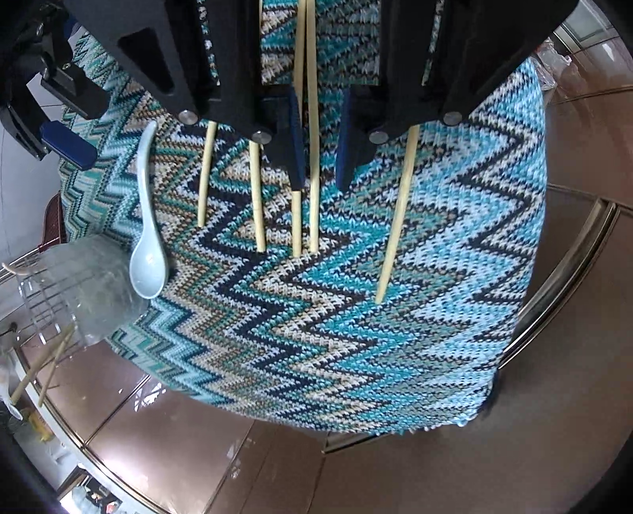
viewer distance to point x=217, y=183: 149 mm.
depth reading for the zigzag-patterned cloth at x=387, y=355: 162 mm.
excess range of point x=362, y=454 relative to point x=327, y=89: 137 mm.
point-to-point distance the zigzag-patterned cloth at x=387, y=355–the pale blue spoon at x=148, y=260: 209 mm.
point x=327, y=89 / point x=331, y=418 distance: 271 mm.
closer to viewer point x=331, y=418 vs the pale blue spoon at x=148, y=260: The pale blue spoon at x=148, y=260.
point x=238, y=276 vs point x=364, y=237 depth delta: 27 mm.
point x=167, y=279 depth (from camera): 190 mm.
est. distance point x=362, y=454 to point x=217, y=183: 385 mm.
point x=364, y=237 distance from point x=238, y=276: 93 mm.
